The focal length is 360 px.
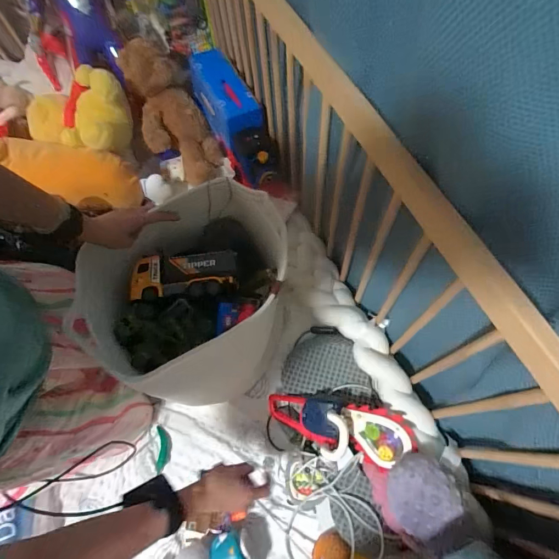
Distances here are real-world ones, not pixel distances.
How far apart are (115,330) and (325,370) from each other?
1.373 ft

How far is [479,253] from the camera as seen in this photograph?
1.273 ft

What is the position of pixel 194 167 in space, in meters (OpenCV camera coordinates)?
(-0.236, -0.312, 0.991)

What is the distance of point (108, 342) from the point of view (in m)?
0.603

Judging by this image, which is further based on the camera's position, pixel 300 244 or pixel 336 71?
pixel 300 244

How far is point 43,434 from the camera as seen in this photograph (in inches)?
20.92

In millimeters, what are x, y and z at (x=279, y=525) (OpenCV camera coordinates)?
(1, 472, 683)

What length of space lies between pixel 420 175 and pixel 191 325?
1.415 ft

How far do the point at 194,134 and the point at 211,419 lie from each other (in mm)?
725

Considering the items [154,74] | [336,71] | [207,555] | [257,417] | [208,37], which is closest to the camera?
[336,71]

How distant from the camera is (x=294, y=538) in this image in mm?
669

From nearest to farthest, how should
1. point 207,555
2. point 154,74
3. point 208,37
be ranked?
1. point 207,555
2. point 154,74
3. point 208,37

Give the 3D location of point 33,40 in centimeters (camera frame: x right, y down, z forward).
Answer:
(-59.2, -57.5, 85.9)

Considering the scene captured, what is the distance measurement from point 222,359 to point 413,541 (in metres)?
0.414

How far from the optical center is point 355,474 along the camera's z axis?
673 mm

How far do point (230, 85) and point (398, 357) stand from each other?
2.466 ft

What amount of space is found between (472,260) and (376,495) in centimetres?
45.8

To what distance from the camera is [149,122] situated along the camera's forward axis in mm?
918

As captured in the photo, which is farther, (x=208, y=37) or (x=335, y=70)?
(x=208, y=37)

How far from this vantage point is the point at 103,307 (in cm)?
63.0

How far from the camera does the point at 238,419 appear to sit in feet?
2.538

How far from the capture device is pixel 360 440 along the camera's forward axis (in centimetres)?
65.4

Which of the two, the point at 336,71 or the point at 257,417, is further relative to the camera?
the point at 257,417
